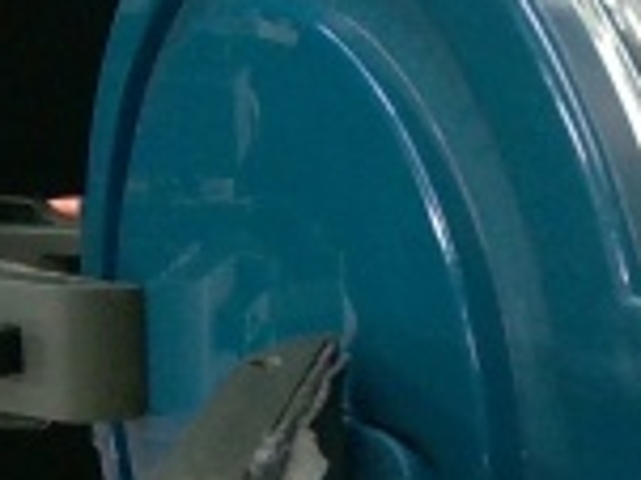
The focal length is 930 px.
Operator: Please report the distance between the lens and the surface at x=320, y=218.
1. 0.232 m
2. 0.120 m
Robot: 2. 0.120 m
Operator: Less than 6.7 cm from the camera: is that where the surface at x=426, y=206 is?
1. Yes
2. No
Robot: 2. No
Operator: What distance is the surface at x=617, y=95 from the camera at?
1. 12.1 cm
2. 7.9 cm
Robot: 2. 7.9 cm
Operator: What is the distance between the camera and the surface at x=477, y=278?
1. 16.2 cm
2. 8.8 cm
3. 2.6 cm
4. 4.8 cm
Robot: 2. 8.8 cm
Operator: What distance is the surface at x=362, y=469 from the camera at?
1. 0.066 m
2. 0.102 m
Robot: 2. 0.102 m
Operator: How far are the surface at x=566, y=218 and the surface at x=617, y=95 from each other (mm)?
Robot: 12 mm
